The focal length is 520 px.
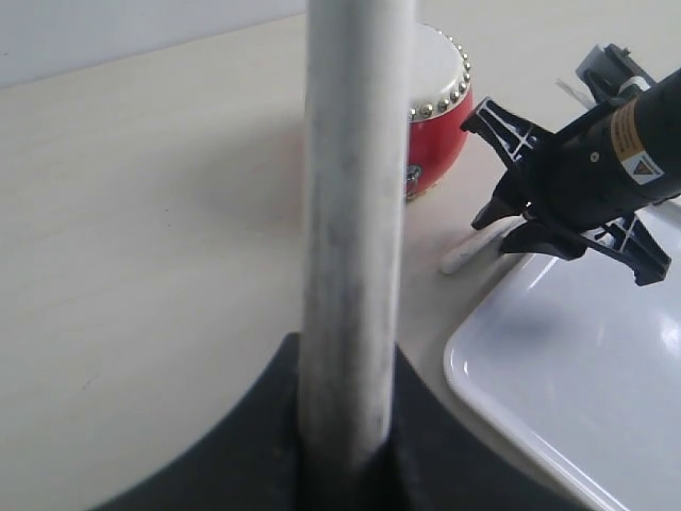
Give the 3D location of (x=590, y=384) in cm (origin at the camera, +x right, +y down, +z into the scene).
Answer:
(16.7, 10.2, 35.2)

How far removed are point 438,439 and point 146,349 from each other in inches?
13.28

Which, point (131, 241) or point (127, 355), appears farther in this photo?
point (131, 241)

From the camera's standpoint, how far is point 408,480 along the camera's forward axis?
2.56 inches

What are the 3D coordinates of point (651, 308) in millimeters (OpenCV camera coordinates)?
(227, 55, 384)

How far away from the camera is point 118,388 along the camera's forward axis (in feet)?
1.171

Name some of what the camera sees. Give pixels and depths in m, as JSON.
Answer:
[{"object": "held drumstick", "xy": [351, 213], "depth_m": 0.066}]

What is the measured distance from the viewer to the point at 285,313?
1.271 ft

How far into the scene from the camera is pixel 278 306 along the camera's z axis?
391 mm

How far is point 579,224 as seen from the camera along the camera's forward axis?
0.315 meters

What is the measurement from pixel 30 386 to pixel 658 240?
1.564 ft

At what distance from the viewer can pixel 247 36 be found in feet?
1.960

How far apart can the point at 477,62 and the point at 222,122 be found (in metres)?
0.274

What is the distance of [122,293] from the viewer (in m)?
0.400

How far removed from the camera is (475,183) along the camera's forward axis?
458 mm

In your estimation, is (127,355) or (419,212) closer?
(127,355)

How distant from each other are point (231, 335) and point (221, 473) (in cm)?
32.1

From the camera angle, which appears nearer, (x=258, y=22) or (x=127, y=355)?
(x=127, y=355)
